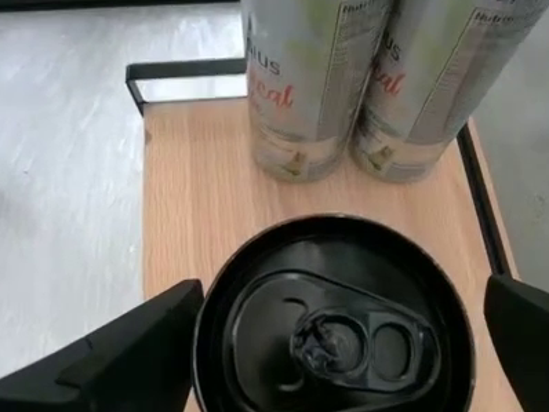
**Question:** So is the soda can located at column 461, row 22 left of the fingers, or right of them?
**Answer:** Confirmed: right.

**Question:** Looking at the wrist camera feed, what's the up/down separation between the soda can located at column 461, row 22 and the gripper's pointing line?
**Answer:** Nudge it 6.8 centimetres up.

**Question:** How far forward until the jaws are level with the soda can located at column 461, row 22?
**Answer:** 7.7 centimetres from the fingertips.

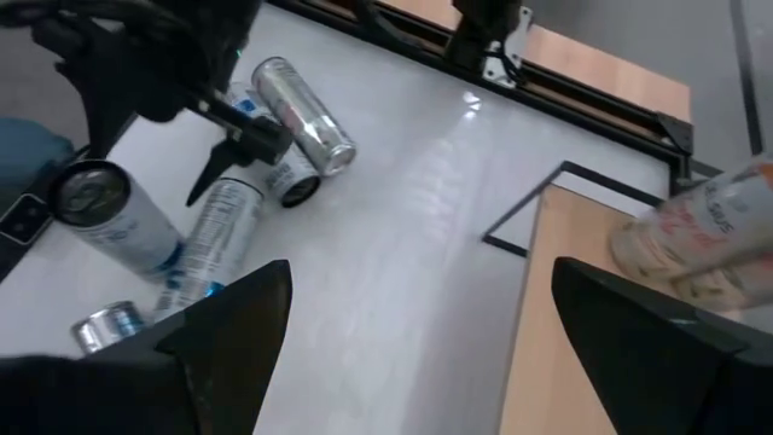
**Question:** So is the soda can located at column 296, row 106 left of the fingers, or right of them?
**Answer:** Confirmed: left.

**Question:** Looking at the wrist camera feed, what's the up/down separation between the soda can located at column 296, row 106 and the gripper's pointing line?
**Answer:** Nudge it 1.4 centimetres up.

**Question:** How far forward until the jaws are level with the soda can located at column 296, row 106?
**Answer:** 38.0 centimetres from the fingertips.

